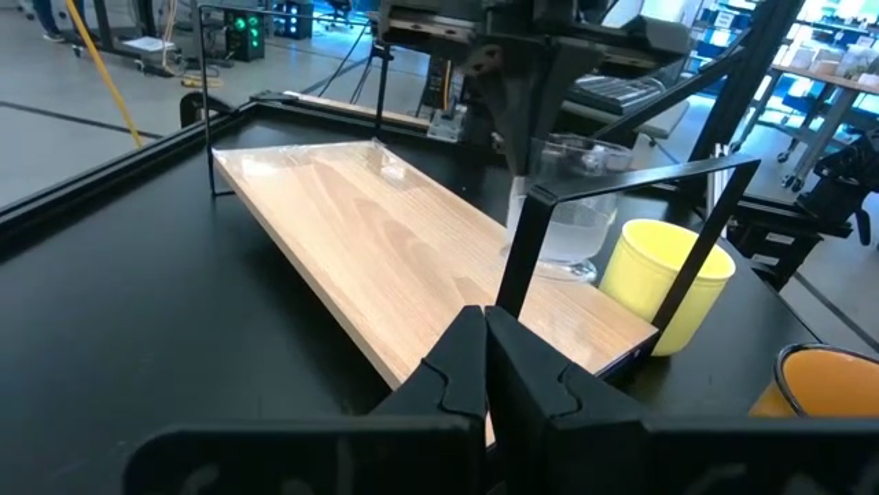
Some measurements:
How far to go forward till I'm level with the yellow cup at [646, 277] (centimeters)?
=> 21.2cm
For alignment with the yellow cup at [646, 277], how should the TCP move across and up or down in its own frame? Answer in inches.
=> Right by 5.6in / down by 3.0in
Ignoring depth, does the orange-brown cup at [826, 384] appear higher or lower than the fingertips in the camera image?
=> Lower
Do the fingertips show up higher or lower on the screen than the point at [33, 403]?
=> Higher
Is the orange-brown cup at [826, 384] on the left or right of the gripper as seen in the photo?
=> Right
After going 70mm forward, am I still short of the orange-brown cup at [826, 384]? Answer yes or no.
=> Yes
